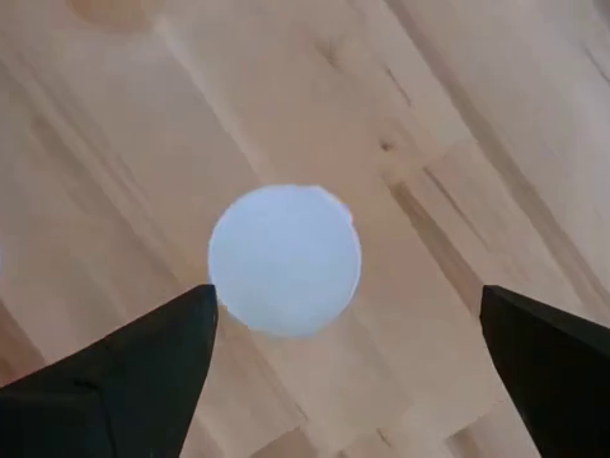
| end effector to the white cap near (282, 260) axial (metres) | 0.013 |
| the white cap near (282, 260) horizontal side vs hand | left |
